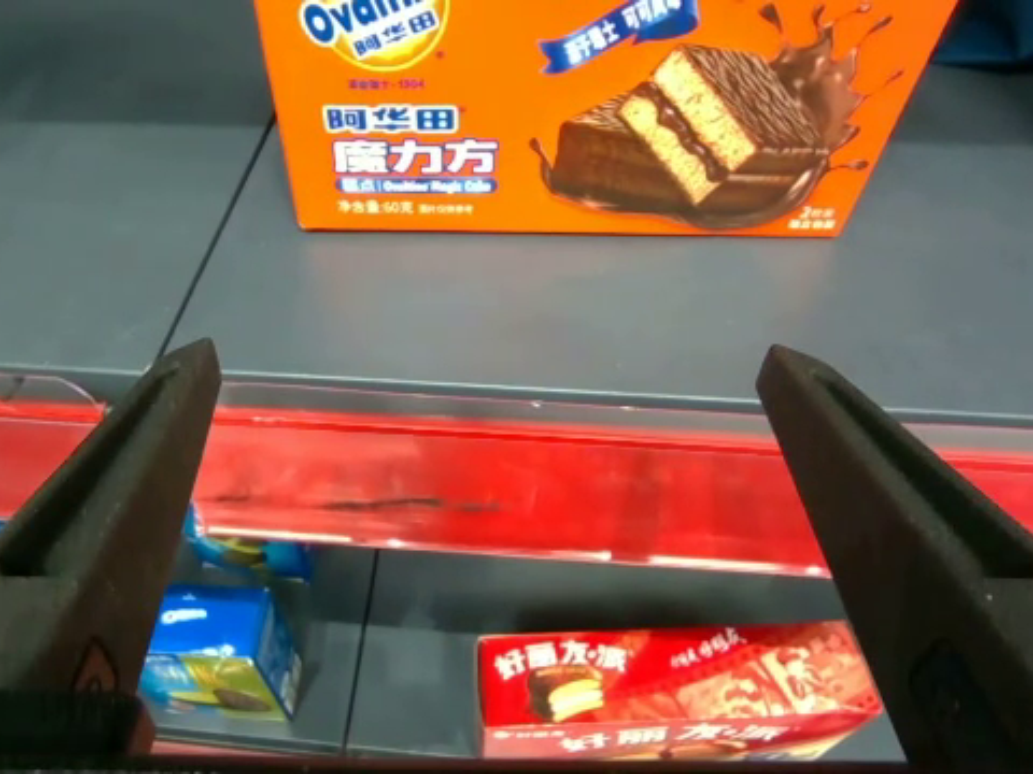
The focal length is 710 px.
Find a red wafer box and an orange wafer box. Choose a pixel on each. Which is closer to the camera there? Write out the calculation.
Red wafer box: at (728, 691), depth ≈ 44.9 cm
Orange wafer box: at (592, 117), depth ≈ 21.6 cm
Depths: 21.6 < 44.9
Closer: orange wafer box
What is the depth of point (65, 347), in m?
0.22
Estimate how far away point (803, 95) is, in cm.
20.5
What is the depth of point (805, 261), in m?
0.24
